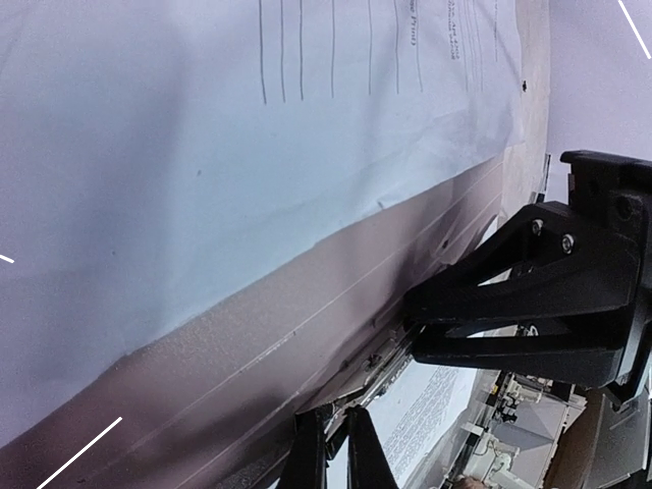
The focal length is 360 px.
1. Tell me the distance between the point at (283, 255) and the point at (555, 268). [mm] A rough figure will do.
87
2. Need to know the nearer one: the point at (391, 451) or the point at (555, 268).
point at (555, 268)
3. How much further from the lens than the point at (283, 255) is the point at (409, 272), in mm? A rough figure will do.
60
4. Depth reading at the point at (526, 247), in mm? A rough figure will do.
139
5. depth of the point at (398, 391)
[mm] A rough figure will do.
158
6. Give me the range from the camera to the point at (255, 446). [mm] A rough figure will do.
93
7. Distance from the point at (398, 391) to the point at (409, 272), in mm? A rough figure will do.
59
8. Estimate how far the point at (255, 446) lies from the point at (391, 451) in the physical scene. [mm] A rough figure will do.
131
